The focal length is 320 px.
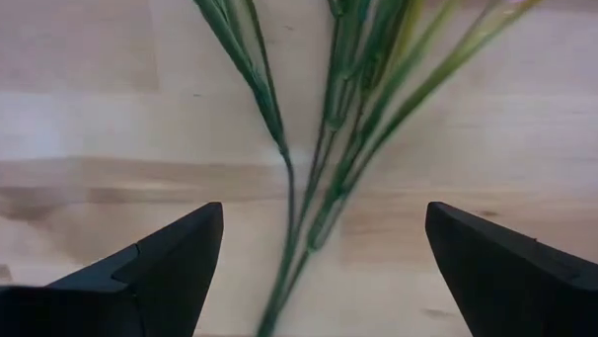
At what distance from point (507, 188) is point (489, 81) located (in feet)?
0.17

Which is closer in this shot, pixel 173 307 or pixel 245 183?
pixel 173 307

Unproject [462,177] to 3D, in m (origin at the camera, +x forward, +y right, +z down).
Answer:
(0.148, 0.076, 0.004)

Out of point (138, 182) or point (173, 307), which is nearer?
point (173, 307)

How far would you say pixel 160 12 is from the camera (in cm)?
13.1

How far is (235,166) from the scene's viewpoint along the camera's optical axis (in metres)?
0.15

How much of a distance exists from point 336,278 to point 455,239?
0.09 metres

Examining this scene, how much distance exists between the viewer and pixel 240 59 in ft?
0.44

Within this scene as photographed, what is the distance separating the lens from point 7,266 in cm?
18.0

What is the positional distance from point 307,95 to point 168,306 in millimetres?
98

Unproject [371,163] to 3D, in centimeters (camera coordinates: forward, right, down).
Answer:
(14.8, 3.3, -0.2)

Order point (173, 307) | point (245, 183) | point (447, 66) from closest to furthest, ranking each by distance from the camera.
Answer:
point (173, 307), point (447, 66), point (245, 183)

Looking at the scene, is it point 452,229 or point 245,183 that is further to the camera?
point 245,183

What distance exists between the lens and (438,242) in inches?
3.96

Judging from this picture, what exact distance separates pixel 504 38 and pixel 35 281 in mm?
266

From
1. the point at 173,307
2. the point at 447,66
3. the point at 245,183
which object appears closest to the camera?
the point at 173,307

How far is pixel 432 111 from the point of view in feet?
0.45

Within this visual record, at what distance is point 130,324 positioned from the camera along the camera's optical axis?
5.7cm

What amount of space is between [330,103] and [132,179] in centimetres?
10.2

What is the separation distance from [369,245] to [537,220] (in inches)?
3.20

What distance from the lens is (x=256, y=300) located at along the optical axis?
0.18 metres

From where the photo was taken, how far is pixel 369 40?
0.422 feet

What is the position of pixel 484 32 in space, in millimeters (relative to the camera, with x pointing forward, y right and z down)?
(126, 74, -54)
